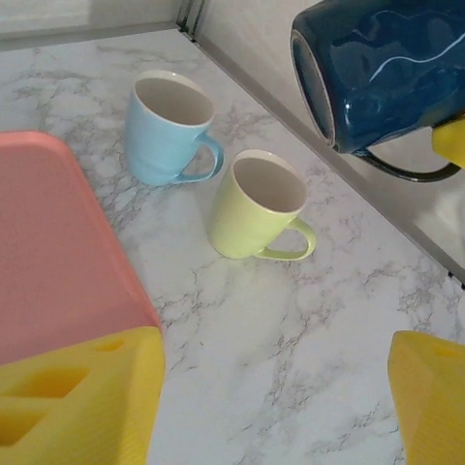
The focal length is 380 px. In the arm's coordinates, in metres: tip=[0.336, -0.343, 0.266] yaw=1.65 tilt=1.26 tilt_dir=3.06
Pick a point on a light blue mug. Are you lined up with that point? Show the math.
Light blue mug: at (164, 126)
Where the gripper would land if lowered vertically: below the image
Offset right in the image ≈ -0.045 m
Offset up in the image ≈ 0.261 m
Image right, in the arm's axes = (cos(yaw), sin(yaw)) = (cos(1.65), sin(1.65)) = (-0.079, 0.997)
Image up, in the arm's axes = (-sin(yaw), cos(yaw)) = (-0.997, -0.079)
Move = offset right × image right + offset up × image up = -0.045 × (-0.079, 0.997) + 0.261 × (-0.997, -0.079) = (-0.257, -0.065) m
Goal = tip + move = (0.336, -0.343) + (-0.257, -0.065) = (0.079, -0.408) m
Length of the move = √((-0.257)² + (-0.065)²) = 0.265 m
Lined up (within 0.02 m)? 0.265 ≥ 0.02, so no
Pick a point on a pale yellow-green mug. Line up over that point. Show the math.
Pale yellow-green mug: at (250, 209)
Where the gripper would land if lowered vertically: below the image
Offset right in the image ≈ 0.048 m
Offset up in the image ≈ 0.201 m
Image right, in the arm's axes = (cos(yaw), sin(yaw)) = (cos(1.65), sin(1.65)) = (-0.079, 0.997)
Image up, in the arm's axes = (-sin(yaw), cos(yaw)) = (-0.997, -0.079)
Move = offset right × image right + offset up × image up = 0.048 × (-0.079, 0.997) + 0.201 × (-0.997, -0.079) = (-0.204, 0.032) m
Goal = tip + move = (0.336, -0.343) + (-0.204, 0.032) = (0.132, -0.311) m
Length of the move = √((-0.204)² + 0.032²) = 0.206 m
Lined up already (within 0.02 m)? 0.206 ≥ 0.02, so no
